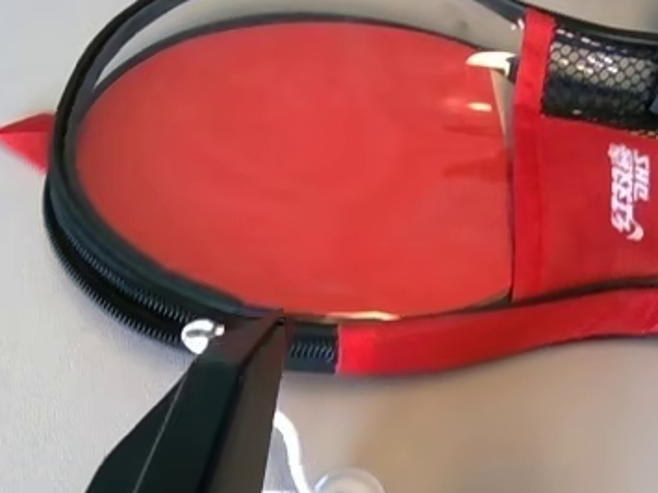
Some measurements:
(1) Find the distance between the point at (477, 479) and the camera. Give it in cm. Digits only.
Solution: 21.1
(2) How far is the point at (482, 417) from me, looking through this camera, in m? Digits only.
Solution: 0.221
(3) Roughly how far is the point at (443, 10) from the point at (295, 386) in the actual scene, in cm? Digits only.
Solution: 19.2
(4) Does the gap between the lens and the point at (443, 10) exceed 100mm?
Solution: yes
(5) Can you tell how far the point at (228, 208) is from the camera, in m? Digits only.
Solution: 0.251
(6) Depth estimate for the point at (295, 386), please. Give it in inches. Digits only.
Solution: 8.9
